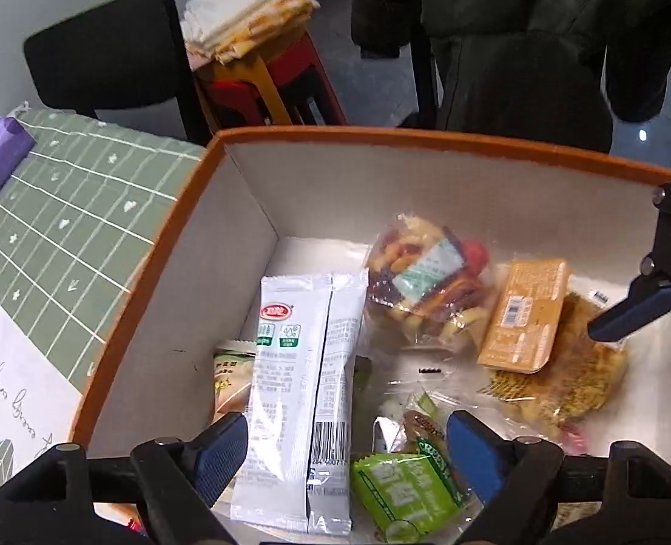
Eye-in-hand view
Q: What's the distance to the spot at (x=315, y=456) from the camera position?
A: About 0.198 meters from the camera.
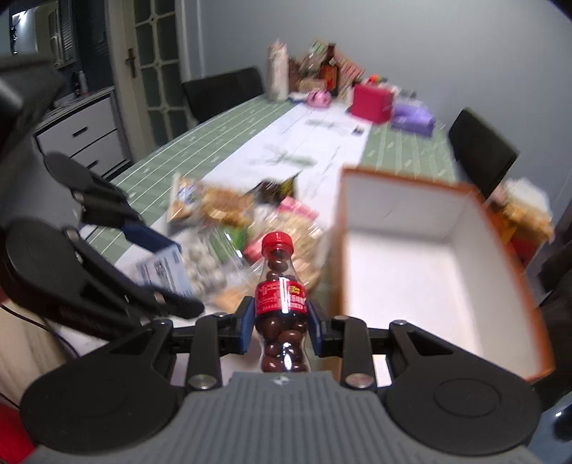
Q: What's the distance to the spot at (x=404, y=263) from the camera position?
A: About 0.373 meters from the camera.
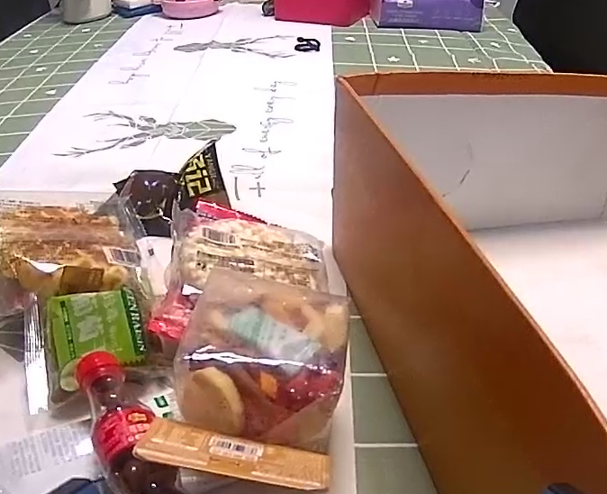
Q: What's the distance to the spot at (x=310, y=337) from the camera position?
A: About 0.268 meters from the camera.
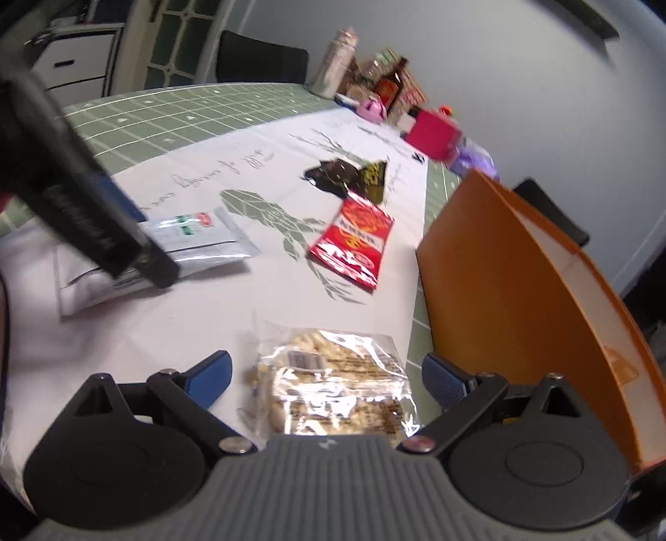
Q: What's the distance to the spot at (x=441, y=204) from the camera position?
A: About 0.515 meters from the camera.
